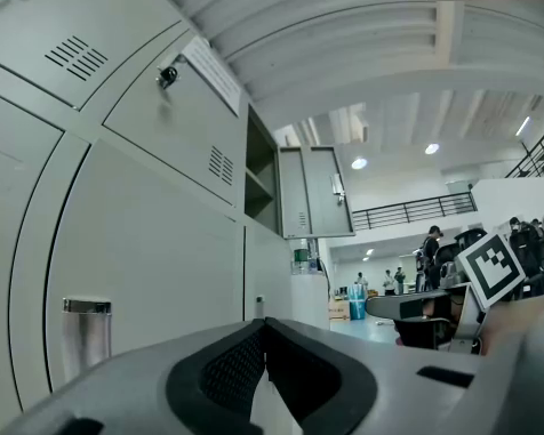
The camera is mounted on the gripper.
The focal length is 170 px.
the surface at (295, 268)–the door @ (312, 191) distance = 13.5 inches
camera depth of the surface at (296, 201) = 25.6 inches
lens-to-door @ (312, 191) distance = 26.0 inches
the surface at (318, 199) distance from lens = 25.5 inches
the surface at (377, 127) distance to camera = 162.6 inches
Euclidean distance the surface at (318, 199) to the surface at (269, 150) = 12.6 inches
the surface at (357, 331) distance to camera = 100.7 inches
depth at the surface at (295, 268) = 29.2 inches
